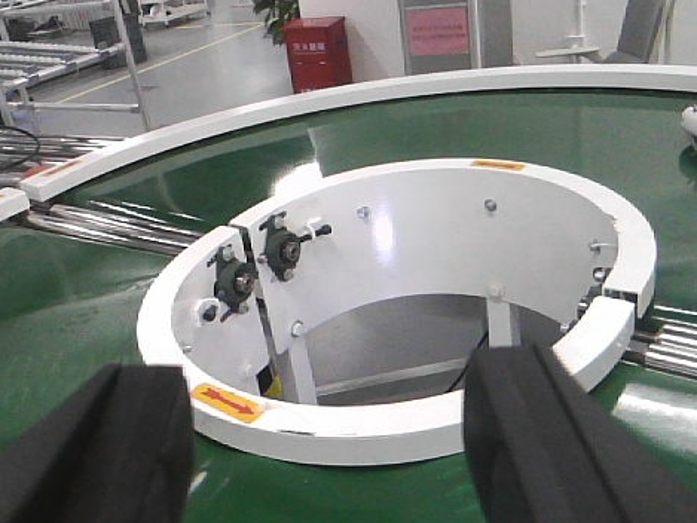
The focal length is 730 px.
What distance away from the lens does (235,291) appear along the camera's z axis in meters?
0.99

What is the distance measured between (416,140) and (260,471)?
0.83 metres

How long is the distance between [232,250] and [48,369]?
0.923 ft

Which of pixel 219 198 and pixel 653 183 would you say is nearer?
pixel 653 183

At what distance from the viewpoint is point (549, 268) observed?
1.05m

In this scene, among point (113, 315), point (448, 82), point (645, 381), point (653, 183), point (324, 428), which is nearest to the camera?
point (324, 428)

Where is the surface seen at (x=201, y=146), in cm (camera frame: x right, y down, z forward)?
(-30.1, -23.6, 148.4)

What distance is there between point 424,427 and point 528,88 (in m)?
1.06

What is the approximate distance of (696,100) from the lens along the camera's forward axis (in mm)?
1321

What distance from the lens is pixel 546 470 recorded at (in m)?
0.09

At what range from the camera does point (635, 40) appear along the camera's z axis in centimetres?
205.6

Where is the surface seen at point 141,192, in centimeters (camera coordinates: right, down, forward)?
(-37.2, -12.4, 130.4)

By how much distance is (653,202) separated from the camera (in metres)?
1.00

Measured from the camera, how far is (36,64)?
7.242ft

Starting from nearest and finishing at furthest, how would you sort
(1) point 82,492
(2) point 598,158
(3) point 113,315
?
(1) point 82,492 → (3) point 113,315 → (2) point 598,158

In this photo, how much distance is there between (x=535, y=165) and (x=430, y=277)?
245mm

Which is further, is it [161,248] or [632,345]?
[161,248]

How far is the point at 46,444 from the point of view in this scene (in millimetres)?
94

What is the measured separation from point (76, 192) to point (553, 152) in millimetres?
856

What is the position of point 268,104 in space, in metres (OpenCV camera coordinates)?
(-0.174, -0.342, 1.576)

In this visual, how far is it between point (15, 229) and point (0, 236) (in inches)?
1.09

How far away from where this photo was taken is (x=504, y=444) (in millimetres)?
99

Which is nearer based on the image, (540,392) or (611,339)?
(540,392)
